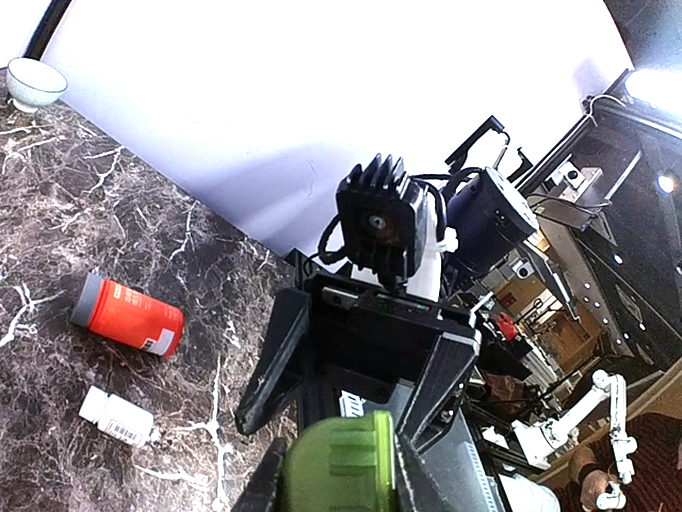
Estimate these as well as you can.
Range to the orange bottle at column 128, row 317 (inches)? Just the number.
11.7
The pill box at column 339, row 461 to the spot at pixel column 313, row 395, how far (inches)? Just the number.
17.2
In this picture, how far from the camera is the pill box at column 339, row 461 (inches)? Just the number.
2.7
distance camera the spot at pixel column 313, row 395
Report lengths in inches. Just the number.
18.9
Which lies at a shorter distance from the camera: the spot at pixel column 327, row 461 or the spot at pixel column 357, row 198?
spot at pixel column 327, row 461
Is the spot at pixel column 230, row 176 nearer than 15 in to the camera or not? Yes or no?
No
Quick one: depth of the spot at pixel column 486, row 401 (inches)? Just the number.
116.0
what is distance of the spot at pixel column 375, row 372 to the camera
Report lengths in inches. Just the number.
8.1
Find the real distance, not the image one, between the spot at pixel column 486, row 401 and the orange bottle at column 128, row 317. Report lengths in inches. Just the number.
131.1
